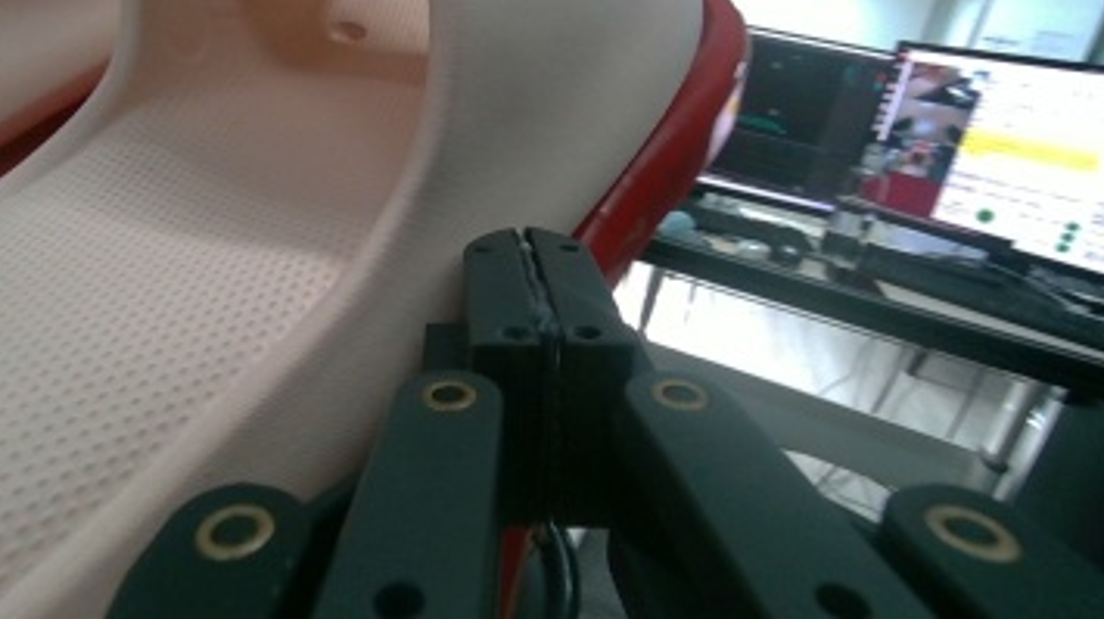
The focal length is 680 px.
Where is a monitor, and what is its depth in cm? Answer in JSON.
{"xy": [819, 82], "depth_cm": 145.1}
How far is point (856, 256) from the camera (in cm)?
133.8
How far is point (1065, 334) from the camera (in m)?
1.10
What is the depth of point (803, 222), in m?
1.52
